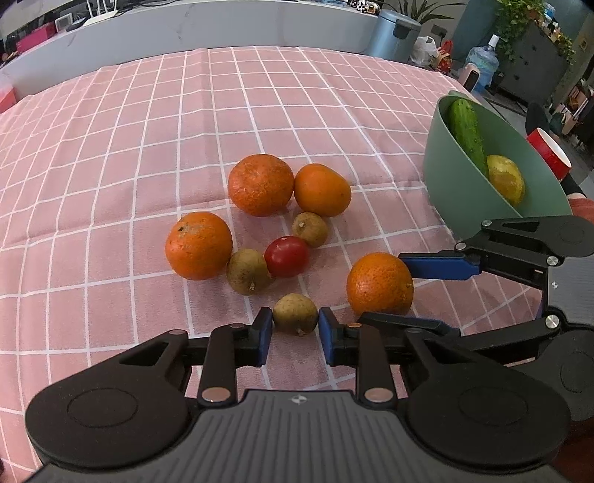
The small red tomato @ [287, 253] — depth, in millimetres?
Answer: about 176 mm
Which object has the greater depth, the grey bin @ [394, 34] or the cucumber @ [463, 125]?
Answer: the grey bin
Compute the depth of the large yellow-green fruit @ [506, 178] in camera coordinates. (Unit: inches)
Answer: about 9.0 in
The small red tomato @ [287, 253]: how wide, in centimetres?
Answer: about 2.9 cm
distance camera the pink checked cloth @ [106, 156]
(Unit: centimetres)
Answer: about 21.7 cm
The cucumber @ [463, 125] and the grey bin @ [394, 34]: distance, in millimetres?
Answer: about 1351 mm
